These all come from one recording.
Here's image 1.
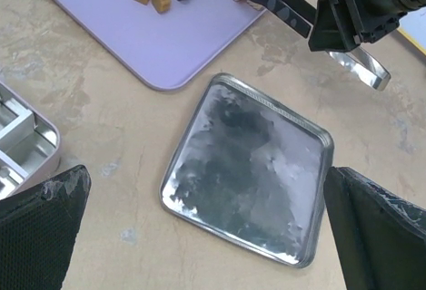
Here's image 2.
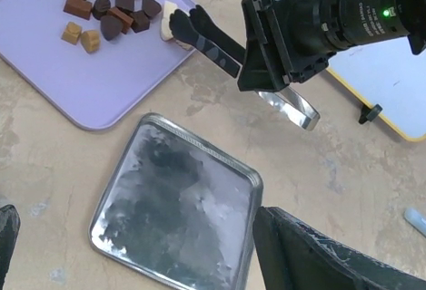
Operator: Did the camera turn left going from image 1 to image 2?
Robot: No.
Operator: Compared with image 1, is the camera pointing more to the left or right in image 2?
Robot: Right.
